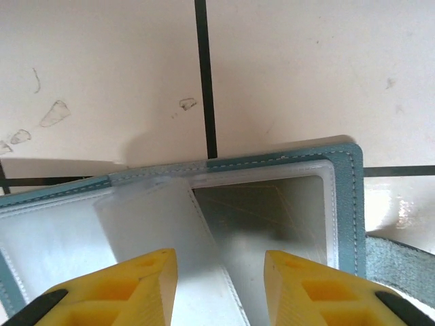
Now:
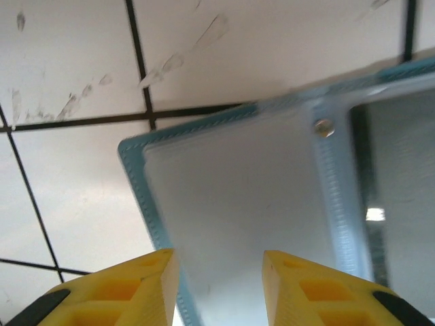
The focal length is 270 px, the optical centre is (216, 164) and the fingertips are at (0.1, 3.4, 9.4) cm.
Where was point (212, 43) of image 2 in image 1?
[55, 124]
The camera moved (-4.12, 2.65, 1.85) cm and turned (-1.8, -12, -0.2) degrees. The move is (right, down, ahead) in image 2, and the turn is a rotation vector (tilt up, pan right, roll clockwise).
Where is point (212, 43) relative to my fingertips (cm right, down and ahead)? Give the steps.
Match in image 1: (55, 124)
Lens distortion: small
Without the rotation = (55, 124) rotated by (1.8, 12, 0.2) degrees = (124, 119)
Disparity in x = 124 − 212 = -88 px
Pixels from centre = 124 − 216 = -92 px
Depth = (focal length × move right − pixels from centre × move ahead) / disparity = (270 × (-4.12) − (-92) × 1.85) / (-88) = (-1112.4 − (-170.2)) / (-88) = -942.2 / (-88) = 10.7 cm
Right of the camera = (x − centre x) × depth / focal length = (212 − 216) × 10.7 / 270 = -0.2 cm
Down from the camera = (y − centre y) × depth / focal length = (43 − 164) × 10.7 / 270 = -4.8 cm
From the fingertips = (right, down, depth) − fingertips = (-0.2, -4.8, 10.7) − (0.1, 3.4, 9.4) = (-0.3, -8.2, 1.3) cm
Between the fingers? no
